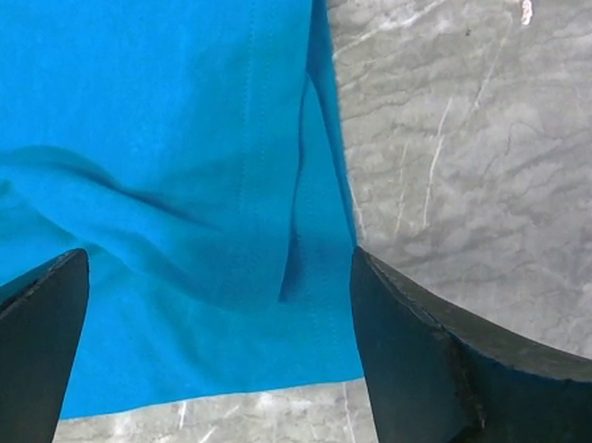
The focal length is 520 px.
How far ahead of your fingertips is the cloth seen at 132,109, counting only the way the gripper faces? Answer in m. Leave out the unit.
0.083
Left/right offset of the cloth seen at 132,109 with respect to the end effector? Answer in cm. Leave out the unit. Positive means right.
-3.7
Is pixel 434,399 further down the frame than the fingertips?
yes
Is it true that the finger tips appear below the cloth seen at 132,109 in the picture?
yes
